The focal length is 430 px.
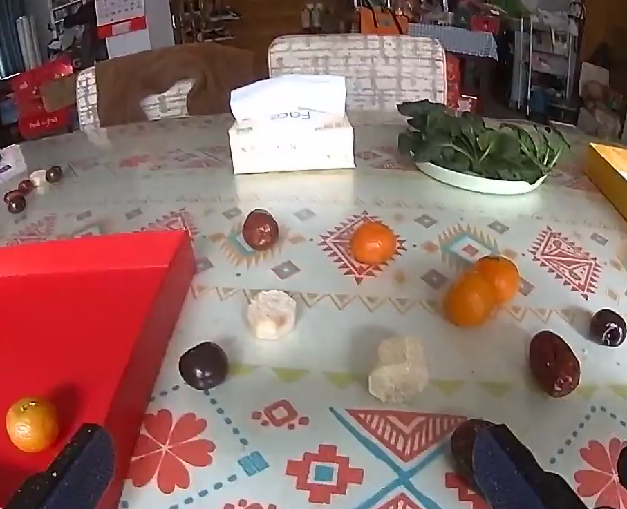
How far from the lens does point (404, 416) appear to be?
21.4cm

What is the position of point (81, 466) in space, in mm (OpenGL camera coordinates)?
(-55, -49, -81)

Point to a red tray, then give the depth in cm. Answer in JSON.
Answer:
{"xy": [76, 280], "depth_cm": 32.5}

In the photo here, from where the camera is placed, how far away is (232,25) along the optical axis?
3.47m

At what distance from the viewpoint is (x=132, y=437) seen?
0.20 metres

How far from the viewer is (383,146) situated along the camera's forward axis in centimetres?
56.4

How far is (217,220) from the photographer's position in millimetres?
404

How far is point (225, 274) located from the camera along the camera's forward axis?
1.078 feet

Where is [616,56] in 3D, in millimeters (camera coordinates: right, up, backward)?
(2508, 1723, -2587)

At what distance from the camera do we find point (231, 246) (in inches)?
14.29

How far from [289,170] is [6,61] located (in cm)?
692.7

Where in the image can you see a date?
(466, 445)

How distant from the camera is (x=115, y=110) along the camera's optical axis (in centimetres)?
94.3

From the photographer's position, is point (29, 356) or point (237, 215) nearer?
point (29, 356)

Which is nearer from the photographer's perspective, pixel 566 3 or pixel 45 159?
pixel 45 159

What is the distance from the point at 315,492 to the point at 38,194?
22.09 inches

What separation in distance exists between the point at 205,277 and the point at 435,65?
83.3 cm

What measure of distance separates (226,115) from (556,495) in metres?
0.76

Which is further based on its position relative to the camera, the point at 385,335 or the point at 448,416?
the point at 385,335
